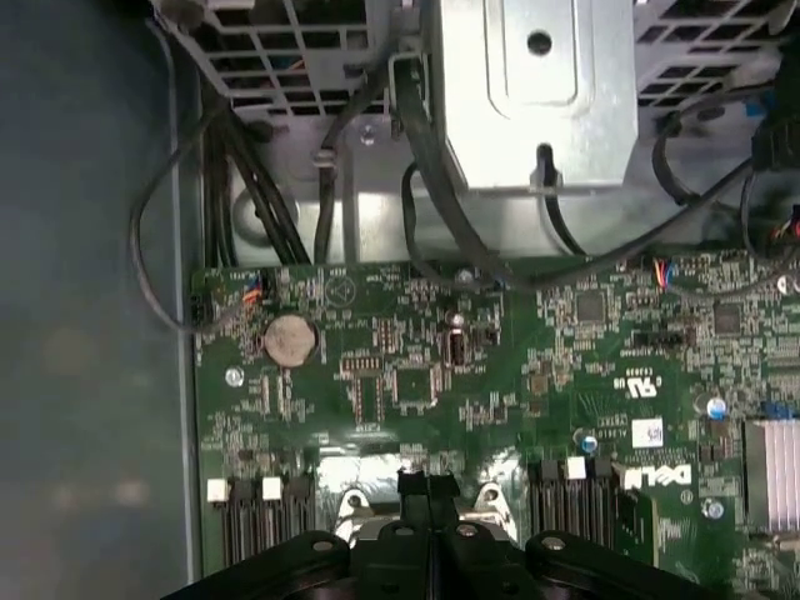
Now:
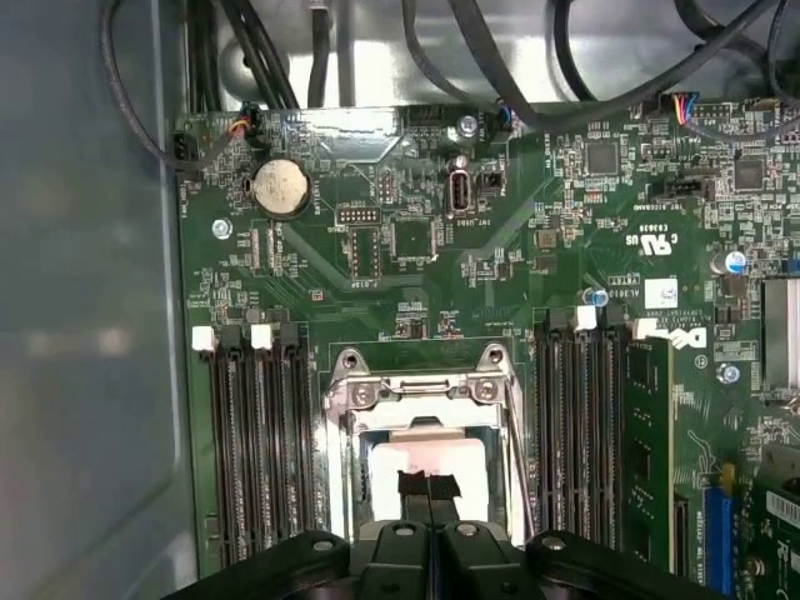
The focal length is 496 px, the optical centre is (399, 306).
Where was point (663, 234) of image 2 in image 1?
[648, 377]
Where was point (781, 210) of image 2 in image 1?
[759, 353]
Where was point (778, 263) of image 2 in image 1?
[757, 403]
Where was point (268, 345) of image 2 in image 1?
[277, 495]
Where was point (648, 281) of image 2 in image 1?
[635, 422]
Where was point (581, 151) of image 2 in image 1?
[571, 301]
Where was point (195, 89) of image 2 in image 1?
[210, 239]
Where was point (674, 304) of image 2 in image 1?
[660, 442]
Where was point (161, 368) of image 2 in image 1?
[177, 516]
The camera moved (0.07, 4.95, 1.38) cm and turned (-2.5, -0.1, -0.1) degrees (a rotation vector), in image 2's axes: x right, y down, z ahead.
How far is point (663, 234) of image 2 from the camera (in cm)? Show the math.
In image 1: (648, 377)
Lens distortion: small
Corrected for the turn = (648, 377) rotated by (2.5, 0.1, 0.1) degrees = (648, 356)
Parallax in y = 356 − 234 = 122 px
Pixels from centre = 356 − 306 = 50 px
Depth = (focal length × move down − pixels from centre × move ahead) ÷ parallax = (496 × 4.95 − 50 × 1.38) ÷ 122 = (2455.2 − 69) ÷ 122 = 2386.2 ÷ 122 = 19.6 cm
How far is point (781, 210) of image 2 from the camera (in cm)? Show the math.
In image 1: (759, 353)
Lens distortion: small
Corrected for the turn = (759, 353) rotated by (2.5, 0.1, 0.1) degrees = (759, 332)
Parallax in y = 332 − 210 = 122 px
Pixels from centre = 332 − 306 = 26 px
Depth = (focal length × move down − pixels from centre × move ahead) ÷ parallax = (496 × 4.95 − 26 × 1.38) ÷ 122 = (2455.2 − 35.88) ÷ 122 = 2419.32 ÷ 122 = 19.8 cm
